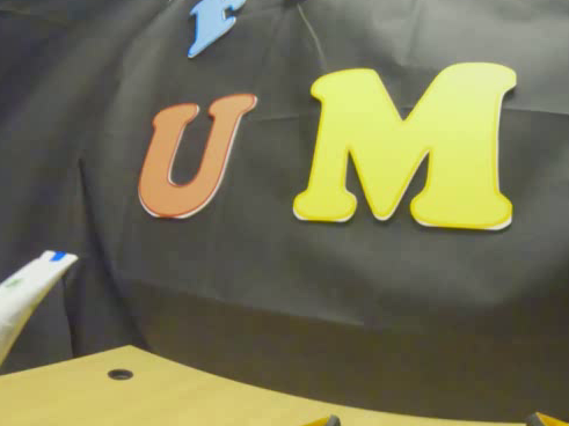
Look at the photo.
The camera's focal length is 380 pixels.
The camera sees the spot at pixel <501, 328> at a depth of 433 millimetres.
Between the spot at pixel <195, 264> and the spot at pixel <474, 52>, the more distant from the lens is the spot at pixel <195, 264>.
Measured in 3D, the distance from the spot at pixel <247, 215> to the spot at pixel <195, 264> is 159 millimetres.
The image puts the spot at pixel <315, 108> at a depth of 676 millimetres.
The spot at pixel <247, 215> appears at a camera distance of 683 millimetres.
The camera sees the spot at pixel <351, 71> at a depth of 654 millimetres.
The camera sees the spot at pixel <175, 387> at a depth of 627 millimetres.
